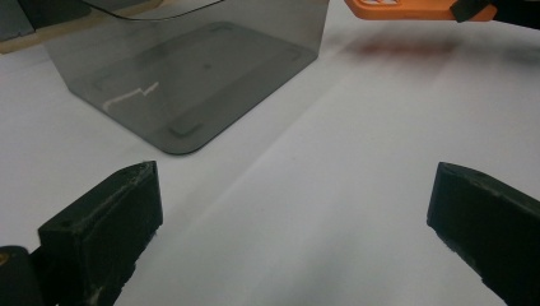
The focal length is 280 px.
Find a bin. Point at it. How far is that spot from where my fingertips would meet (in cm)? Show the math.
Where the fingertips would meet: at (293, 171), depth ≈ 11.4 cm
Bin: at (185, 77), depth ≈ 16.8 cm
Forward = object depth - fingertip depth = 16.8 - 11.4 = 5.4 cm
Right of the fingertips ≈ -6.1 cm
Down from the fingertips ≈ -5.4 cm
Total distance = √(forward² + right² + down²) = √(5.4² + (-6.1)² + (-5.4)²) = 9.8 cm
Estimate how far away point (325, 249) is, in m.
0.166
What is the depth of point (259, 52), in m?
0.219
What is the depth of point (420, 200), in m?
0.194
